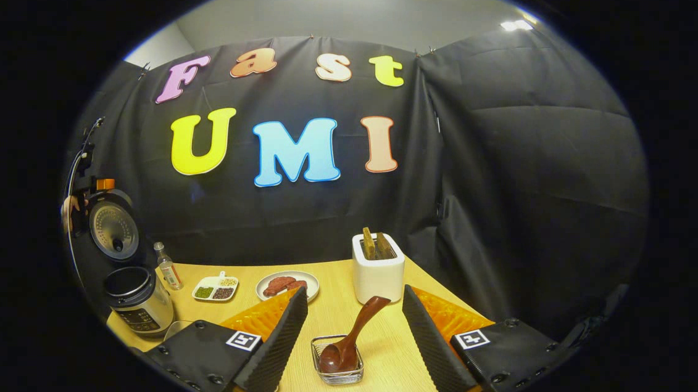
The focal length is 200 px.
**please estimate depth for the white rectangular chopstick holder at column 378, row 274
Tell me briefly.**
About 42.4 centimetres from the camera.

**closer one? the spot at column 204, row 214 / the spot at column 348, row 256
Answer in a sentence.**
The spot at column 204, row 214 is closest.

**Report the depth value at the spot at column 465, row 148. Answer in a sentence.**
I'd say 78.6 centimetres.

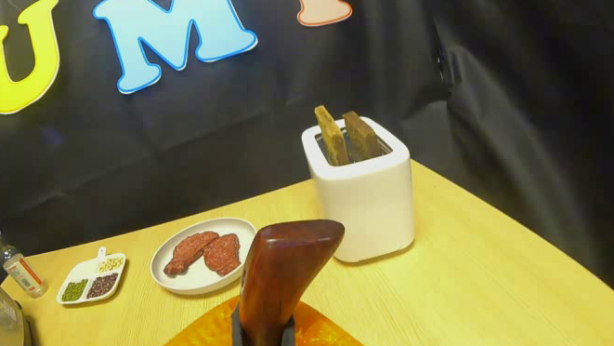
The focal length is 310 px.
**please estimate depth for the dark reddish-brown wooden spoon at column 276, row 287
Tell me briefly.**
About 9.2 centimetres from the camera.

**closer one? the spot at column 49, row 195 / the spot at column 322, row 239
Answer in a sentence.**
The spot at column 322, row 239 is closest.

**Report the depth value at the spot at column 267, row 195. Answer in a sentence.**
I'd say 65.4 centimetres.

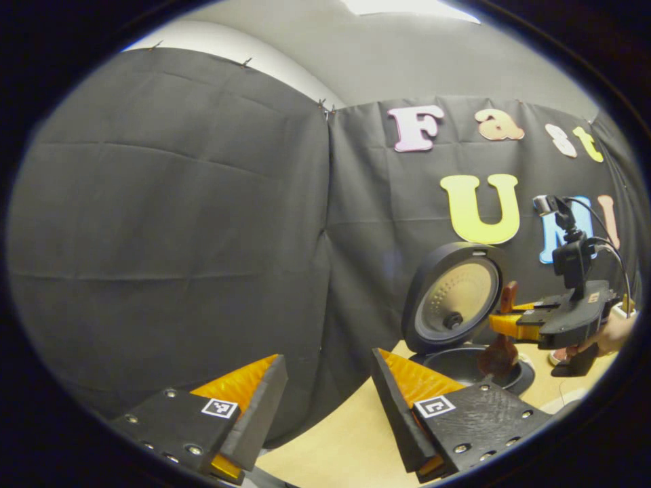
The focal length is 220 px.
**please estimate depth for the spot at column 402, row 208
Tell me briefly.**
About 86.2 centimetres from the camera.

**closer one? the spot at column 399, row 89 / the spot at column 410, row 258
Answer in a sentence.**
The spot at column 410, row 258 is closest.

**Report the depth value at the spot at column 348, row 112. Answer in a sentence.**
I'd say 108.0 centimetres.

